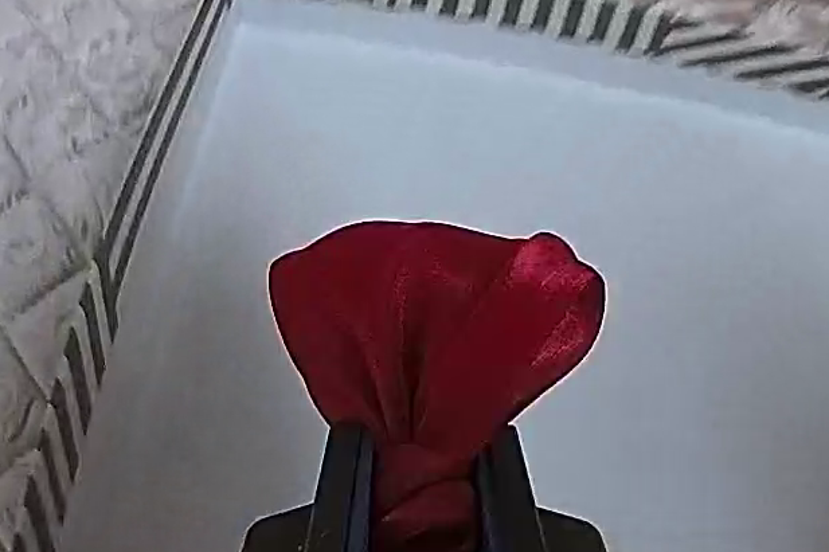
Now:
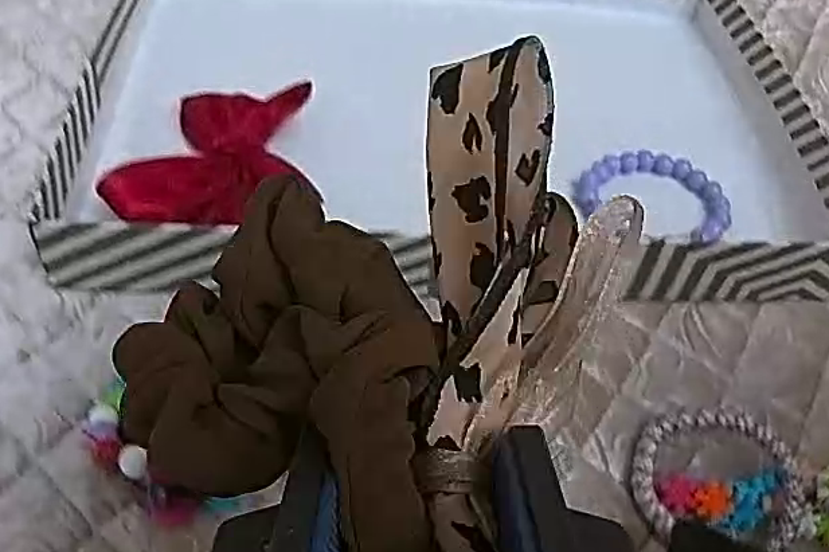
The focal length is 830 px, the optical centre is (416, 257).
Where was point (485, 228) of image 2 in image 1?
moved
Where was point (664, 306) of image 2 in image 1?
out of view
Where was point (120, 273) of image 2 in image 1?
out of view
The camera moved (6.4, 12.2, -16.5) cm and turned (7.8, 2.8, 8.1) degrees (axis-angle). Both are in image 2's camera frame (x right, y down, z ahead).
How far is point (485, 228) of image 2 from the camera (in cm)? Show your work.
Match in image 1: it moved, so can't triangulate
Estimated depth: about 12.9 cm
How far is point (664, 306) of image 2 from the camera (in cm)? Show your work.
Match in image 1: out of view, so can't triangulate
Estimated depth: about 32.0 cm
